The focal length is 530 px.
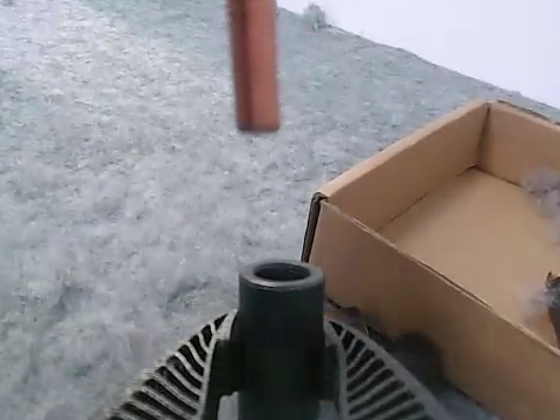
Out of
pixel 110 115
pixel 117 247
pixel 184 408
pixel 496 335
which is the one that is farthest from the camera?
pixel 110 115

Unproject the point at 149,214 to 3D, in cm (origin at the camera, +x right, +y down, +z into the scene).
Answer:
(-5.6, 0.2, 23.1)

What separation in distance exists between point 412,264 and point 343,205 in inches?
1.78

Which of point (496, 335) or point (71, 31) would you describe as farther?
point (71, 31)

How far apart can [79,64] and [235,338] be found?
0.28m

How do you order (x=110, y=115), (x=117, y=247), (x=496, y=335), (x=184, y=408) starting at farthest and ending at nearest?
(x=110, y=115), (x=117, y=247), (x=496, y=335), (x=184, y=408)

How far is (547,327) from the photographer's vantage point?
197 mm

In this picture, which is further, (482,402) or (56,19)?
(56,19)

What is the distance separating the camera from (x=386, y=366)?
0.10 m

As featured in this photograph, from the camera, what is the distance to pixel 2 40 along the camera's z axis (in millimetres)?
356

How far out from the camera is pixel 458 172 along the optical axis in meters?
0.28

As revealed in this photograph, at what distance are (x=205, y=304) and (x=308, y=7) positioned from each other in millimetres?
341

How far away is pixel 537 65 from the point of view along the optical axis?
0.37 m

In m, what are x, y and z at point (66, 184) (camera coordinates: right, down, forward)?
(-0.094, -0.011, 0.241)

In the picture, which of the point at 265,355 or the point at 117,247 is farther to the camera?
the point at 117,247

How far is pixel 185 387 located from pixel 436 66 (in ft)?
1.18

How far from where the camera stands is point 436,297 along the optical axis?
163 millimetres

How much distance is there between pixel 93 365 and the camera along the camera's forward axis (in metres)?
0.17

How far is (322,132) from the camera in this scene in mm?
302

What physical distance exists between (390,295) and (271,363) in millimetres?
78

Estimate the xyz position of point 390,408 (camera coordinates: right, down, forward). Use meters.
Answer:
(0.019, 0.033, 0.089)

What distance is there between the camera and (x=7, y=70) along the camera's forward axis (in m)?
0.32
